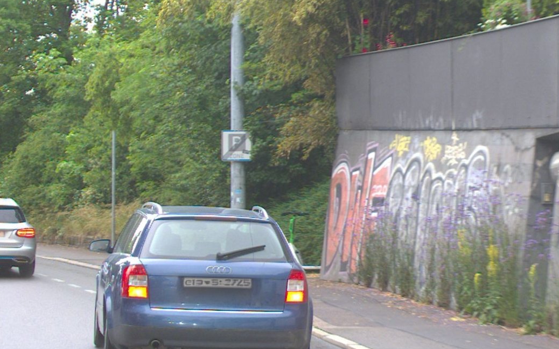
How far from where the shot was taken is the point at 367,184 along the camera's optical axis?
97.6 ft

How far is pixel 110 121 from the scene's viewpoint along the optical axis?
51.7 metres

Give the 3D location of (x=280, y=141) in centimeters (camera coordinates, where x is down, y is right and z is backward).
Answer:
(-64, 3, -3603)

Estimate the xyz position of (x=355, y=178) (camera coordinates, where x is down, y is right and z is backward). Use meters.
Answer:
(0.07, 1.26, -30.57)

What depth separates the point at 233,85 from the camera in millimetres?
39396

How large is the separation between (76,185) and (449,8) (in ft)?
75.3

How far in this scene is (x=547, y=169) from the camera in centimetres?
2065

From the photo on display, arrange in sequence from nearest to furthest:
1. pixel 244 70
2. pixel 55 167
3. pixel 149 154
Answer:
pixel 244 70
pixel 149 154
pixel 55 167

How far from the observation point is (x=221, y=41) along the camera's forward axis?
3868 centimetres

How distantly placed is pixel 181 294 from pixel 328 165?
23.3m

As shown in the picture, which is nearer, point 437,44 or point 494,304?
point 494,304

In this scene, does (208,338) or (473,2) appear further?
(473,2)

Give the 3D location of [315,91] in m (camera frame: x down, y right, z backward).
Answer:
(-1.66, 0.72, -37.33)

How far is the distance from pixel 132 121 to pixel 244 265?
114 feet

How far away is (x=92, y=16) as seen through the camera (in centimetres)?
6184

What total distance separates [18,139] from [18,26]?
9.05 m

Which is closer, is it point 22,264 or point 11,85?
point 22,264

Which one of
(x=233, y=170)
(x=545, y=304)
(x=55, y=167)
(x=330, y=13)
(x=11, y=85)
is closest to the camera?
(x=545, y=304)

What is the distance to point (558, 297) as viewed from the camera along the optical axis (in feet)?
63.6

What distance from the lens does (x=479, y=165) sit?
23.7 meters

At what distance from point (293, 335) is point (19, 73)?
154 ft

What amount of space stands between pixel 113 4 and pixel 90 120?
23.0 feet

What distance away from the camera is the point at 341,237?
30817 mm
